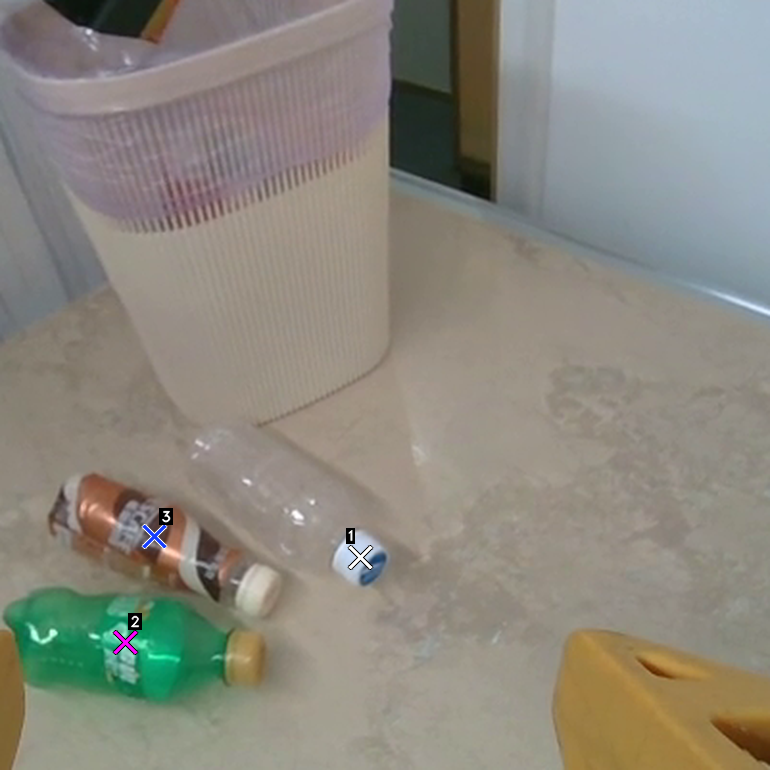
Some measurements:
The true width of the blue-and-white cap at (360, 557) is 3.1 cm.
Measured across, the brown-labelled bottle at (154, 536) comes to 5.1 cm.
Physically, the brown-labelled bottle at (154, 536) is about 16.5 cm in length.
